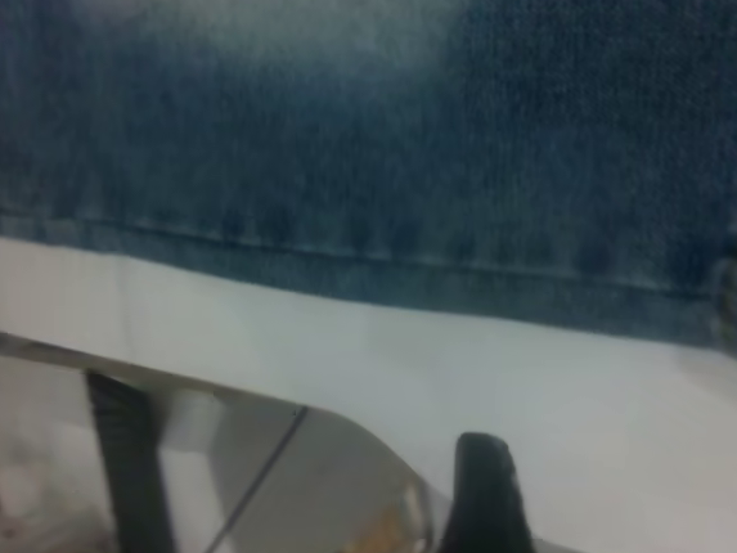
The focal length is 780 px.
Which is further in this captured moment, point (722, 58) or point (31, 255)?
point (31, 255)

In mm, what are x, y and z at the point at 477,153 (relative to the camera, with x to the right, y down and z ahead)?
(28, -32, 202)

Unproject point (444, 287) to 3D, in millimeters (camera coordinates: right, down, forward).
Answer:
(21, 3, 219)

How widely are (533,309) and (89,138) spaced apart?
7.77 inches

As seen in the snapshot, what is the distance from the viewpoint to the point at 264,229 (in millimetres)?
262

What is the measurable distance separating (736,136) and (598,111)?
0.030m

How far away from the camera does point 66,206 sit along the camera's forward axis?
339 millimetres

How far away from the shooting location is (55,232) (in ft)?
1.135

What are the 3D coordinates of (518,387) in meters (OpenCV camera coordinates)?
(0.041, 0.030, 0.213)

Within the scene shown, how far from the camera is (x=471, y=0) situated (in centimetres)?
19.3

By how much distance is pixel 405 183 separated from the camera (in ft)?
0.721

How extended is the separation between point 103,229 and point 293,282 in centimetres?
10.3

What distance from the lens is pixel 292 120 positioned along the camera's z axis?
0.242 m

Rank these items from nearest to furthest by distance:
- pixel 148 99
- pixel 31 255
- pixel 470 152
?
pixel 470 152 → pixel 148 99 → pixel 31 255

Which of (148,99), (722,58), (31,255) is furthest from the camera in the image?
(31,255)

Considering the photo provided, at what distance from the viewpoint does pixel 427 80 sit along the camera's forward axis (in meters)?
0.206

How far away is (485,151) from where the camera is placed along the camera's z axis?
20.1cm

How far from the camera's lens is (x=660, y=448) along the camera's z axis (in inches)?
7.50

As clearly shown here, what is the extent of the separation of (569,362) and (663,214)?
0.047m

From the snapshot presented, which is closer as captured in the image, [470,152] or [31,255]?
[470,152]

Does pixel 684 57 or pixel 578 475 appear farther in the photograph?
pixel 578 475

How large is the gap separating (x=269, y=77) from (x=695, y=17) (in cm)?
12.8

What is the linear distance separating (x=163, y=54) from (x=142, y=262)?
0.285ft
